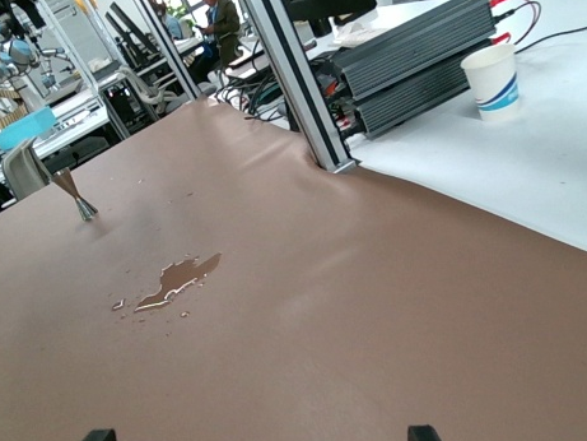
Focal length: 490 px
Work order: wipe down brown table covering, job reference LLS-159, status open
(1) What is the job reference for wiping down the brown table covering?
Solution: The job reference is LLS-159.
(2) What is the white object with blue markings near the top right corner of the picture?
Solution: A paper cup
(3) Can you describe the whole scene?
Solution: A brown-covered work surface with some spilled clear liquid fills most of the view, next to a white surface holding a disposable cup and black finned equipment with cables. Metal frame posts rise at the edge of the brown surface. In the background are cluttered desks, part of a robot arm and people in what looks like a lab or workshop.
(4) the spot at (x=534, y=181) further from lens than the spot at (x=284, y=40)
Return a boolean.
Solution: False
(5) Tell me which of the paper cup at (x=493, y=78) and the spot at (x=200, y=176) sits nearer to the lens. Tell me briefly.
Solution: Looks like the paper cup at (x=493, y=78).
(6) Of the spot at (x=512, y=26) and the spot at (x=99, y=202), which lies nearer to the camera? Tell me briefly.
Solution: the spot at (x=512, y=26)
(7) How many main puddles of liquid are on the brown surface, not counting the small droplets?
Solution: There is one main puddle on the brown surface.
